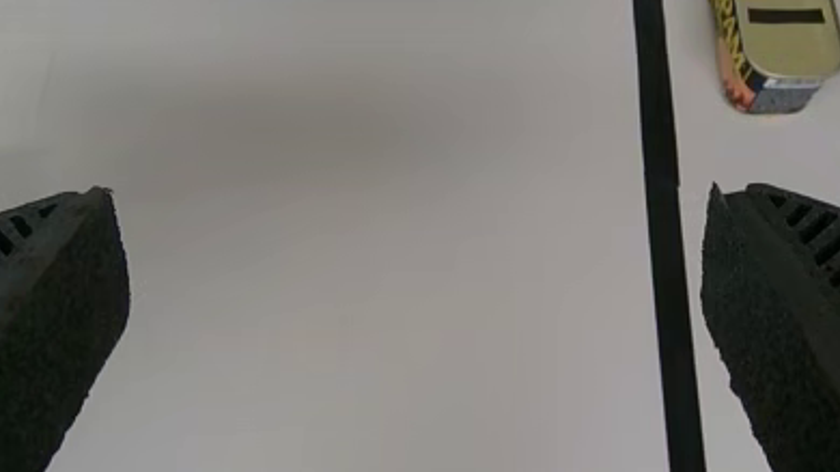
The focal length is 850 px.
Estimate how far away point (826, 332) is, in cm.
8.2
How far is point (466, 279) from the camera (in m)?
0.447
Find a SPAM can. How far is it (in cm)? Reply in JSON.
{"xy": [782, 48], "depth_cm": 45.5}
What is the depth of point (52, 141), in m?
0.477
